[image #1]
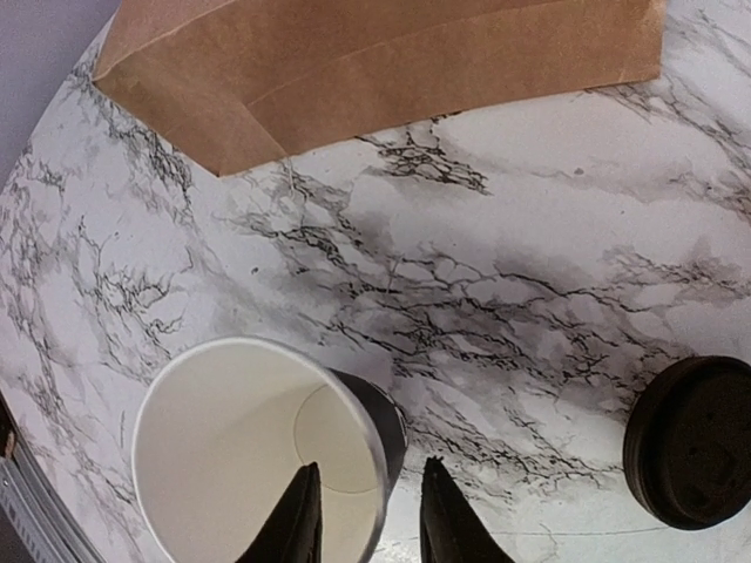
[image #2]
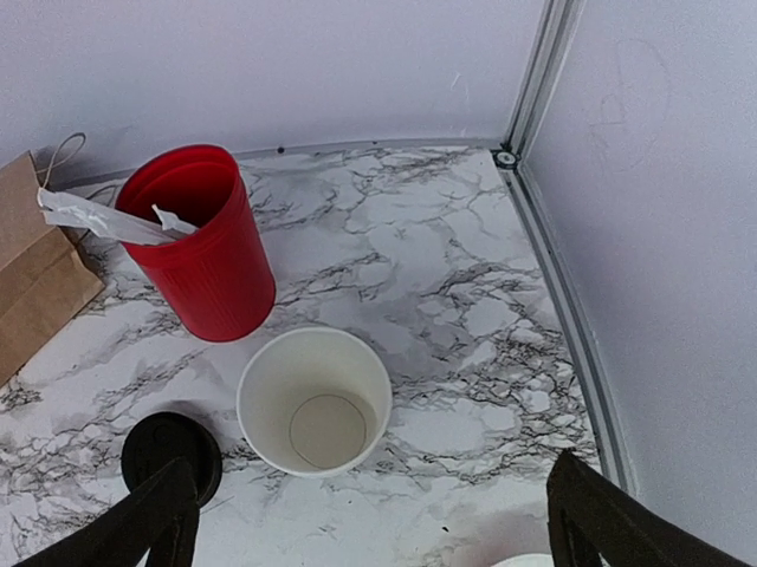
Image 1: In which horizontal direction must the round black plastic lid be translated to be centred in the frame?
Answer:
left
